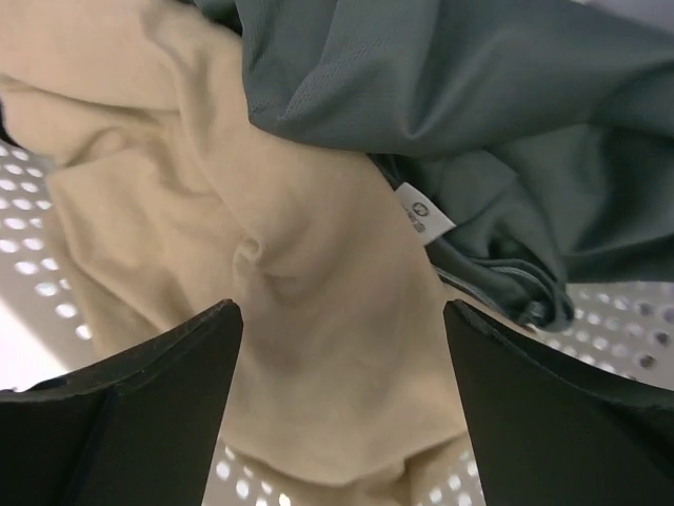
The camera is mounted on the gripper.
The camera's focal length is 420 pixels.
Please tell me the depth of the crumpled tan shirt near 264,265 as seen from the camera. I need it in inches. Around 5.8 inches.
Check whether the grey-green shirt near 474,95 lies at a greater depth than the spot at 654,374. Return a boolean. False
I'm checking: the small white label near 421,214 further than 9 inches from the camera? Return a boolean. False
